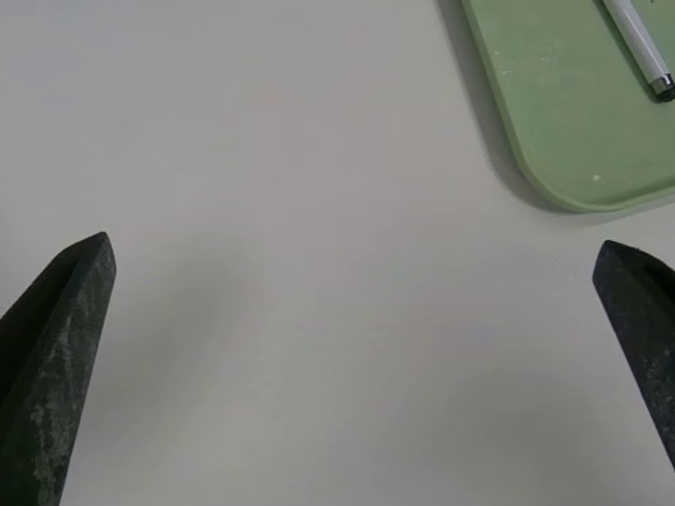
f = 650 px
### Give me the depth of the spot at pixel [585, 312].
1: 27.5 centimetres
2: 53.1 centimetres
1: 27.5 centimetres

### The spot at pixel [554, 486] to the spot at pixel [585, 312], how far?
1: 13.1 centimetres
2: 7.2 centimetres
2: 7.2 centimetres

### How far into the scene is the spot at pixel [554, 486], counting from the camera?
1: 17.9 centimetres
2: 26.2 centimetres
2: 26.2 centimetres

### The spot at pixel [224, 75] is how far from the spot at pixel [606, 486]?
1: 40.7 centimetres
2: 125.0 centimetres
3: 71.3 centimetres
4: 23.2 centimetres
4: 23.2 centimetres

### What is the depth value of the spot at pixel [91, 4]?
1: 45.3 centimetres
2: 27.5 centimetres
2: 27.5 centimetres

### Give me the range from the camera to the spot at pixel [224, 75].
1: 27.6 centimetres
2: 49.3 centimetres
1: 27.6 centimetres

